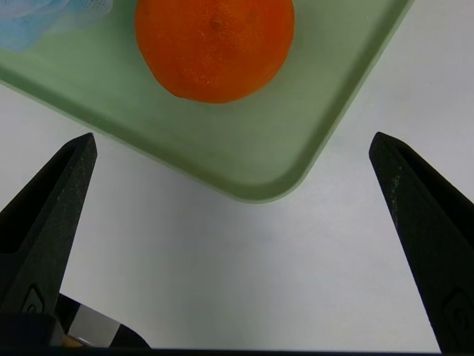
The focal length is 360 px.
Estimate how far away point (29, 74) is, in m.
0.23
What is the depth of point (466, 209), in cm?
8.4
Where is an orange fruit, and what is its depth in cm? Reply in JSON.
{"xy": [214, 27], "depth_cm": 13.9}
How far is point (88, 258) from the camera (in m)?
0.27
